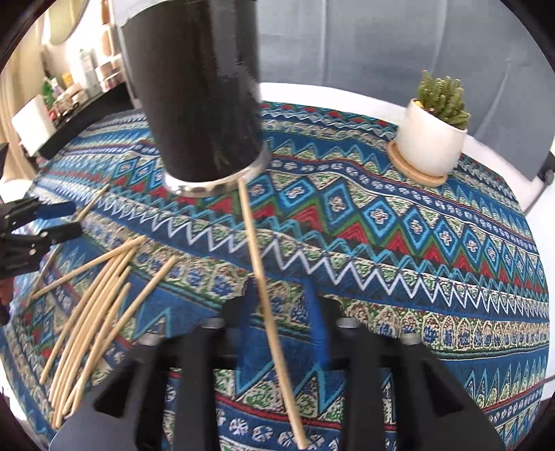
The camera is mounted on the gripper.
The camera sees the white pot at pixel <433, 138> at a depth of 14.9 cm.
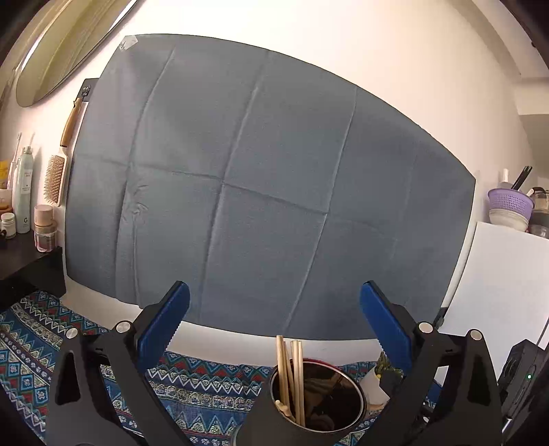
The camera sees the dark metal cup at pixel <319, 398> at a depth of 18.9 cm.
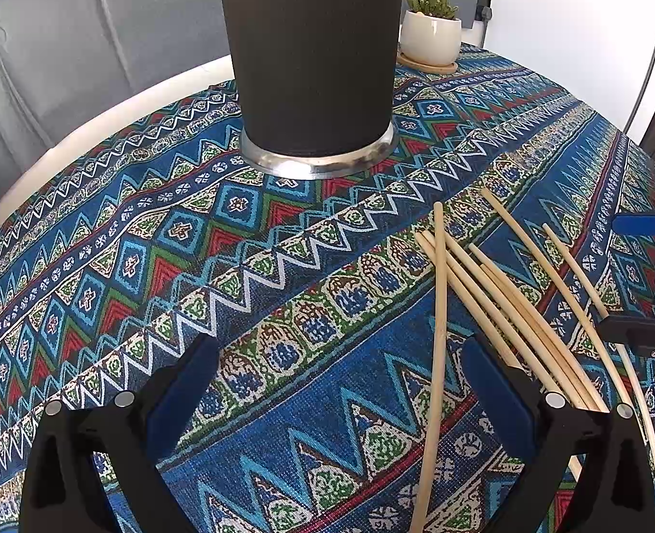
The camera sees the tall black cup at pixel <311, 47> at a depth of 11.4 cm.
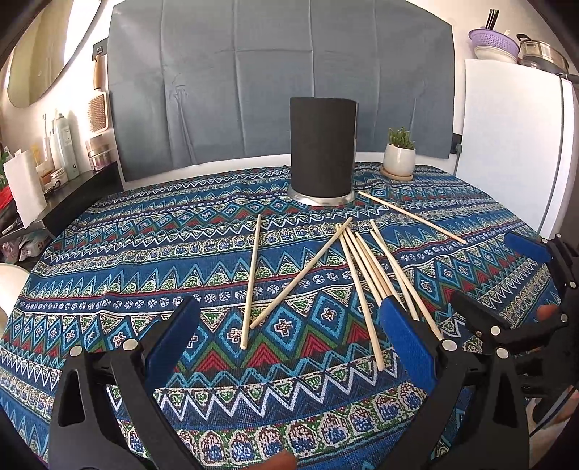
The camera sees the blue patterned tablecloth at pixel <145, 253> at a depth of 23.9 cm.
